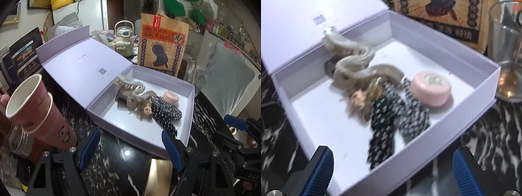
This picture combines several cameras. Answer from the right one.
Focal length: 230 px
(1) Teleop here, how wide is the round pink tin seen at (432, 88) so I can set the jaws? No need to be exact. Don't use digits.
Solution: five centimetres
